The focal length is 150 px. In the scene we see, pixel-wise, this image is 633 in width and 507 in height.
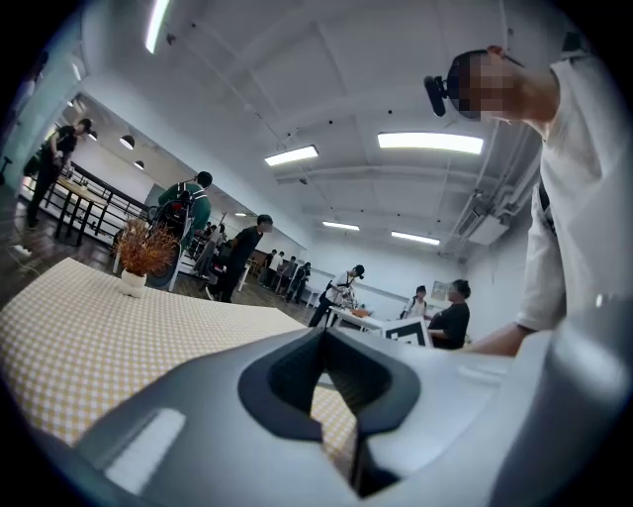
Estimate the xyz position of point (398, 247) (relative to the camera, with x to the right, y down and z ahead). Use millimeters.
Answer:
(2543, -181, 4543)

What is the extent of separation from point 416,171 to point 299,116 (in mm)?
2417

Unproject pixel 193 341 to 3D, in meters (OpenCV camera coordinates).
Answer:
(-0.379, 0.266, 0.330)

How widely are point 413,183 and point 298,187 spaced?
10.409ft

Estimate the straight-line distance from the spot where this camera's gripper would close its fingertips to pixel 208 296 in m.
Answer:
3.027

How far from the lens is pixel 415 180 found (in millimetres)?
2328

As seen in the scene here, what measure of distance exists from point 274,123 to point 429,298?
19.763 ft

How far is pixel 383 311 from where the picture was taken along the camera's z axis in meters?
4.272

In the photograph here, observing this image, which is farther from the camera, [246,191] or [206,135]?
[246,191]

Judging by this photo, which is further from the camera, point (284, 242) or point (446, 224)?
point (284, 242)

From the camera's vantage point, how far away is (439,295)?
12.126 ft

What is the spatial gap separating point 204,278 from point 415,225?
550.8 cm

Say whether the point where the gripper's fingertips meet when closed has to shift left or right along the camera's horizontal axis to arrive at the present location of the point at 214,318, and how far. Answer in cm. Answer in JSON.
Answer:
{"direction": "left", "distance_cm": 45.5}

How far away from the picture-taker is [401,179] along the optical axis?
2.475 meters

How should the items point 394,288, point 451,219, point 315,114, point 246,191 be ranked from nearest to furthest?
point 315,114, point 451,219, point 246,191, point 394,288

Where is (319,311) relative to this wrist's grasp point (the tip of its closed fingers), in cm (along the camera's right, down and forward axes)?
(-0.7, 102.2, 251.2)

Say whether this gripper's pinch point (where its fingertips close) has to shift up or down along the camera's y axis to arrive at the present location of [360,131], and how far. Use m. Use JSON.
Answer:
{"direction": "up", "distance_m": 2.179}

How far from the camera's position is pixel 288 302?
441.4 centimetres

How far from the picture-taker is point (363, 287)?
4.675 meters

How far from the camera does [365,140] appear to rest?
7.469 feet

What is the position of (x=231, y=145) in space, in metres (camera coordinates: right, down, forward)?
(-2.147, -2.630, 2.877)

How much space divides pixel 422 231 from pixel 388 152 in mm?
2499

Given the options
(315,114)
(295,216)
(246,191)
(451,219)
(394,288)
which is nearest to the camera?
(315,114)

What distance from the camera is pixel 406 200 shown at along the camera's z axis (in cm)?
309.2

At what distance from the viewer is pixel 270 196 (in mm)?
4232

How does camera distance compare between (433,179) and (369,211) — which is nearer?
(433,179)

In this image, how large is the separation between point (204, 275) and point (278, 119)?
3.697 meters
